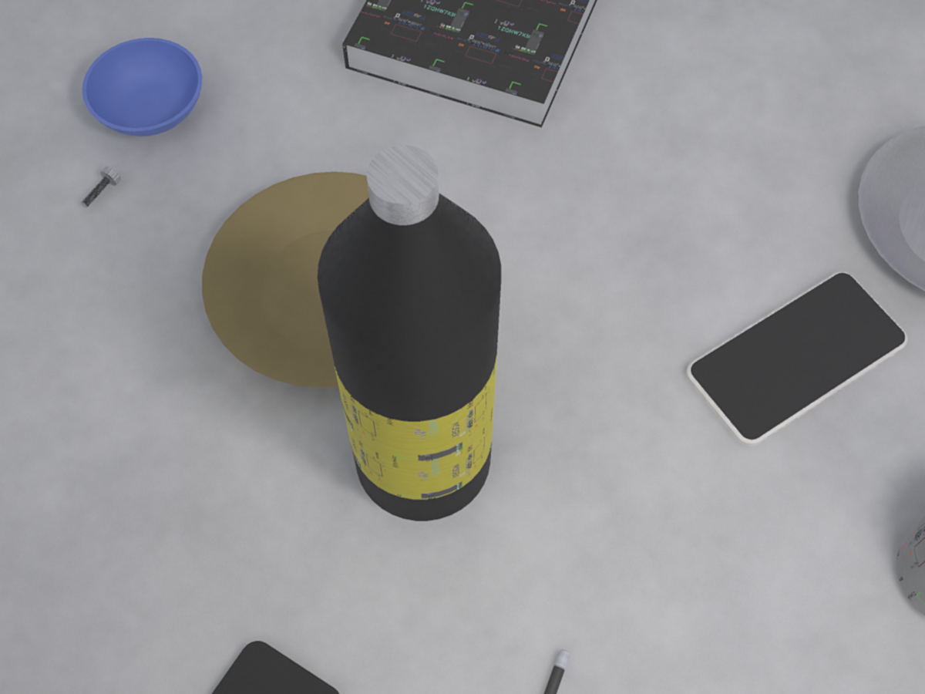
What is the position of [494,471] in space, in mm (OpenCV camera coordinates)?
(21, 80, 768)

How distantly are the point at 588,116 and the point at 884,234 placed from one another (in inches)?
9.16

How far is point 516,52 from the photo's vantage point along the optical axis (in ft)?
2.93

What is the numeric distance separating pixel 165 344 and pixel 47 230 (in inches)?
5.23

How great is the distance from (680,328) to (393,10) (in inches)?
13.09

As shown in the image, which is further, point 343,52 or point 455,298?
point 343,52

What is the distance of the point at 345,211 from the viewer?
84.9cm

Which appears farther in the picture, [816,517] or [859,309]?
[859,309]

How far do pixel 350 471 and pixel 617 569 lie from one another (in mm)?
181

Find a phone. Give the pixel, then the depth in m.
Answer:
(795, 358), 0.797 m

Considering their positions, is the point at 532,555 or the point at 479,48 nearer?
the point at 532,555

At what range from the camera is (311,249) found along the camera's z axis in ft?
2.76

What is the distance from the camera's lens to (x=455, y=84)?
2.930 feet

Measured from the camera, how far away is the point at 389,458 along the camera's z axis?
66.7 centimetres

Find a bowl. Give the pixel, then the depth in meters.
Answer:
(142,86), 0.909 meters

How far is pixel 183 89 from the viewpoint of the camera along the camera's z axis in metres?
0.91

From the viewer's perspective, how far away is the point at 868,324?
0.81 metres

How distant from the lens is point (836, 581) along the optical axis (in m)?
0.73

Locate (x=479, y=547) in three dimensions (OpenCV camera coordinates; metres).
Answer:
(0.010, 0.126, 0.745)
